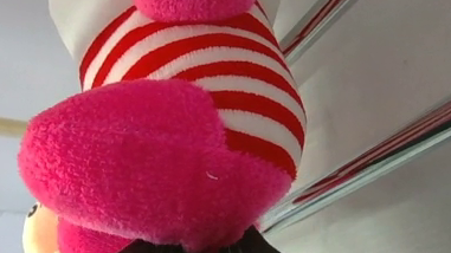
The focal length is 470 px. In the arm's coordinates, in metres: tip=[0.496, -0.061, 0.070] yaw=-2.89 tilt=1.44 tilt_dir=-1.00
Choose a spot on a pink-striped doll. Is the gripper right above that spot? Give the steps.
Pink-striped doll: pixel (175, 147)
Where the gripper would land: (352, 222)
Gap right in the image ≈ 0.045 m (as if seen from straight overhead; perspective puts the point's pixel left of the landing spot)
Gap up in the image ≈ 0.002 m
Image right, in the arm's axes = (cos(yaw), sin(yaw)) = (cos(-2.89), sin(-2.89)) = (-0.969, -0.249)
Image up, in the arm's axes = (-sin(yaw), cos(yaw)) = (0.249, -0.969)
Move = gap right × image right + gap up × image up = 0.045 × (-0.969, -0.249) + 0.002 × (0.249, -0.969) = (-0.043, -0.013) m
New position = tip + move = (0.496, -0.061) + (-0.043, -0.013) = (0.453, -0.074) m
Length of the move = √((-0.043)² + (-0.013)²) = 0.045 m
Lined up (within 0.02 m)? 0.045 ≥ 0.02, so no
